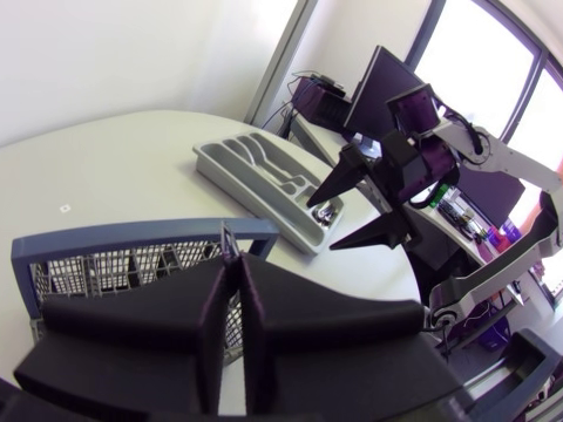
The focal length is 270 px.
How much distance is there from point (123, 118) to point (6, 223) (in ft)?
1.542

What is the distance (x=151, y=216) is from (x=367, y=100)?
1.114m

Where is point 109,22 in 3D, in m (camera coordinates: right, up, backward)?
(-0.388, 0.450, -0.413)

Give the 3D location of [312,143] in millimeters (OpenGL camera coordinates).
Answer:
(159, 327, -1276)

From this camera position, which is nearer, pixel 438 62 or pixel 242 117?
pixel 242 117

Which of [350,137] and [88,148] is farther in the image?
[350,137]

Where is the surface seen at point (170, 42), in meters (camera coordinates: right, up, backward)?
(-0.317, 0.511, -0.635)

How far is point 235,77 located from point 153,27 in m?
0.577

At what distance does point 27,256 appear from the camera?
10.1 cm

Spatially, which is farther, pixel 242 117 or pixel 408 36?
pixel 408 36

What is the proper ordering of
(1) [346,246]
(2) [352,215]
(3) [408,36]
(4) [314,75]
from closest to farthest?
(1) [346,246], (2) [352,215], (4) [314,75], (3) [408,36]

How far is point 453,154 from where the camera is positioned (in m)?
0.288

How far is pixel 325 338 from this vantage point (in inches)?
1.67

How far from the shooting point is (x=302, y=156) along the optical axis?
0.945m

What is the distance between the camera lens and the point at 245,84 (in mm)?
1210

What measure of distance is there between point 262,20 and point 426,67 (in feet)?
5.254

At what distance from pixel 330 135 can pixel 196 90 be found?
0.741 m

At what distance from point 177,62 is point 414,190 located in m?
0.796

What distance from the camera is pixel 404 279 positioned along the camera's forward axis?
667 millimetres

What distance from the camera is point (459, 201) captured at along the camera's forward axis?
1857 mm

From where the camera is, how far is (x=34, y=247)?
4.12 inches

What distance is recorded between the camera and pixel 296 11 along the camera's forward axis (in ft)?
2.405

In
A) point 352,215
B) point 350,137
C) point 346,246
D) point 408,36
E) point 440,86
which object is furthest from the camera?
point 440,86
